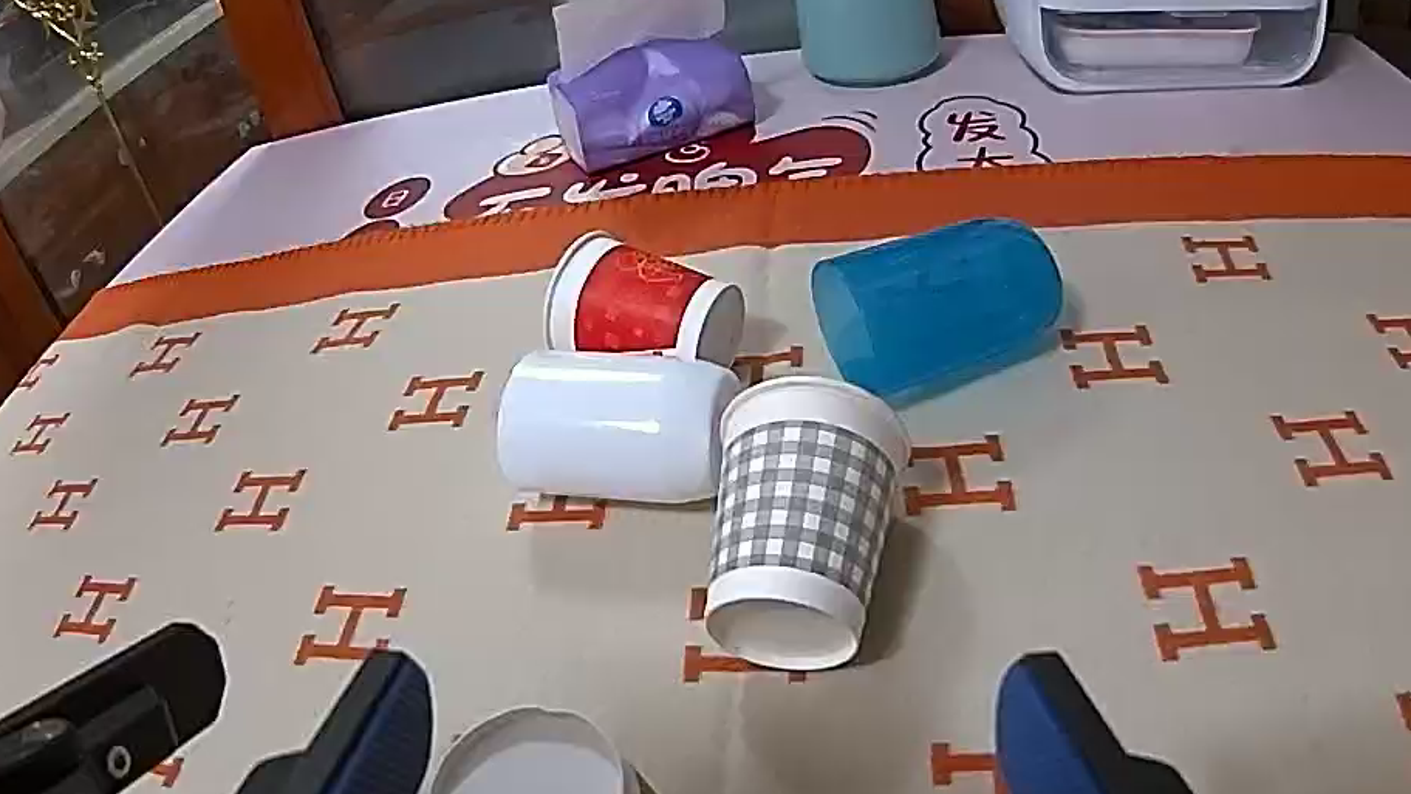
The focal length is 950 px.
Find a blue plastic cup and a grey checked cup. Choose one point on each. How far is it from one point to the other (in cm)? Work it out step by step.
Blue plastic cup: at (932, 308), depth ≈ 40.4 cm
Grey checked cup: at (805, 522), depth ≈ 31.0 cm
Difference in the image plane ≈ 10.4 cm
Depth difference = 40.4 − 31.0 = 9.4 cm
Distance = √(difference in the image plane² + depth difference²) = √(10.4² + 9.4²) = 14.0 cm
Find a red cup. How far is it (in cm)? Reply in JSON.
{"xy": [644, 297], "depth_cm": 43.4}
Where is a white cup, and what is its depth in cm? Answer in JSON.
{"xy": [608, 424], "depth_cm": 38.4}
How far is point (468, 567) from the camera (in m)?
0.40
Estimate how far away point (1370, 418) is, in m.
0.36
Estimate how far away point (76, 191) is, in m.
1.42
